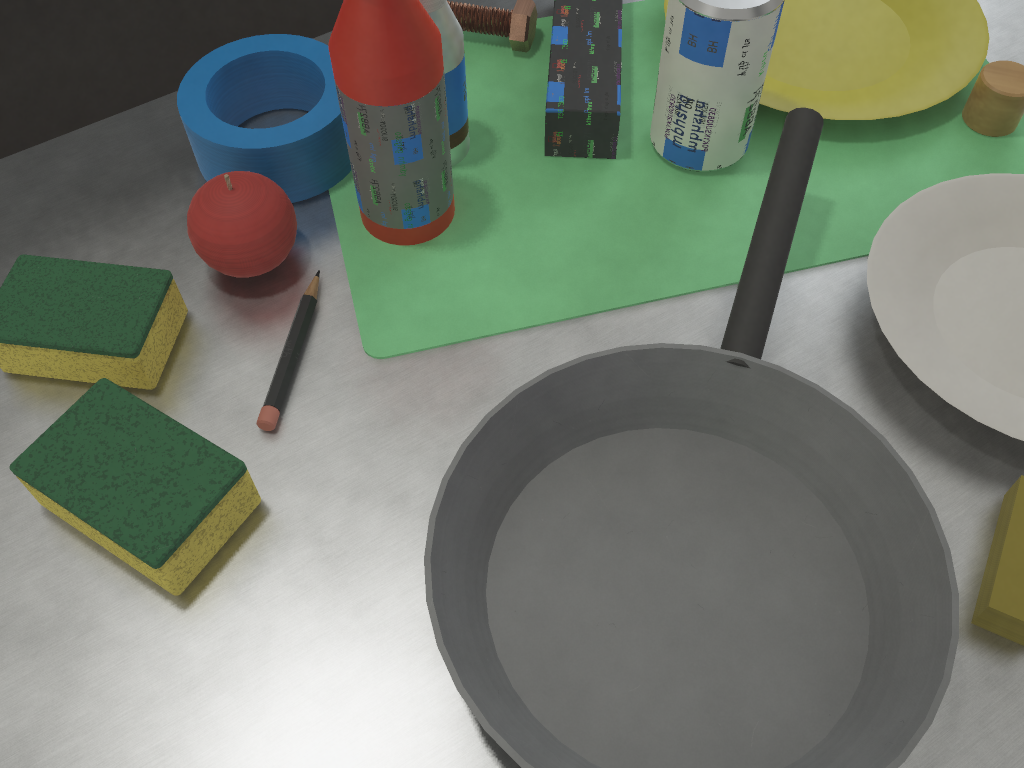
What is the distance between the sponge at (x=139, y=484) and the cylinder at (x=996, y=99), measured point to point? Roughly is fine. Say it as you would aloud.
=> fifty-seven centimetres
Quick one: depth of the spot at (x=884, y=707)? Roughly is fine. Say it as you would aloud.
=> forty-three centimetres
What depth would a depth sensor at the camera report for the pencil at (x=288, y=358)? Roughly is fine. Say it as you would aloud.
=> fifty-six centimetres
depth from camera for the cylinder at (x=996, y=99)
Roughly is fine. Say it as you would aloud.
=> sixty-four centimetres
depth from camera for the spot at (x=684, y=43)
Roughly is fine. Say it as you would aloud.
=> fifty-seven centimetres
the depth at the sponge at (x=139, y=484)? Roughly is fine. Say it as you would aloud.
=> forty-eight centimetres
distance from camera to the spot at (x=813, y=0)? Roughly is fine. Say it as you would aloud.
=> seventy-four centimetres
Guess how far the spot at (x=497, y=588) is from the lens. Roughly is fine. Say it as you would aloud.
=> forty-eight centimetres
